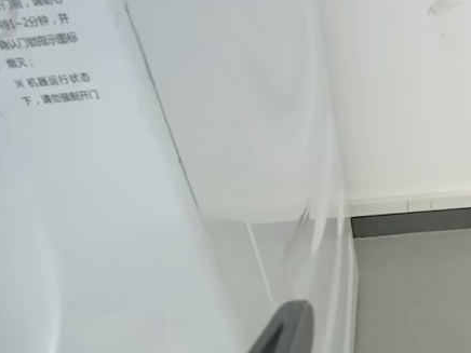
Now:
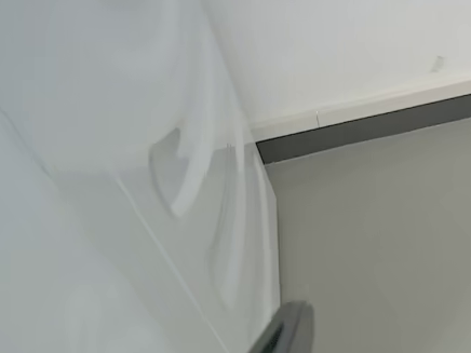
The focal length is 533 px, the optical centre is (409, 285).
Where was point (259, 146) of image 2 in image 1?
[353, 221]
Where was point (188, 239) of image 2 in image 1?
hidden
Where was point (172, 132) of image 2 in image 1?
[300, 218]
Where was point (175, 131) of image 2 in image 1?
[302, 217]
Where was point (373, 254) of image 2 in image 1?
[447, 344]
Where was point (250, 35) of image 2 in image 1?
[363, 122]
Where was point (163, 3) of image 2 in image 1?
[306, 98]
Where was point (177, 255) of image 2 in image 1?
hidden
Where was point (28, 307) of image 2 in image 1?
out of view
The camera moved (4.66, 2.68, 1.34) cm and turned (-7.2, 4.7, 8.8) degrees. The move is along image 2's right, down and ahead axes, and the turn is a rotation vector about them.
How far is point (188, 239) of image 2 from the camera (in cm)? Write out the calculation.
Same point in image 1: hidden, so can't triangulate
Depth by eye ~ 39.7 cm
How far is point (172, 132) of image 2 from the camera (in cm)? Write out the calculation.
Same point in image 1: (300, 218)
Lens distortion: small
With the camera's turn undone = (300, 218) rotated by (7.2, -4.7, -8.8) degrees = (236, 168)
Parallax in x = 236 - 172 = 64 px
Pixels from centre = 236 - 409 = -173 px
Depth = (focal length * move right - pixels from centre * move ahead) / parallax = (533 * 4.66 - (-173) * 1.34) / 64 = (2483.78 - (-231.82)) / 64 = 2715.6 / 64 = 42.4 cm
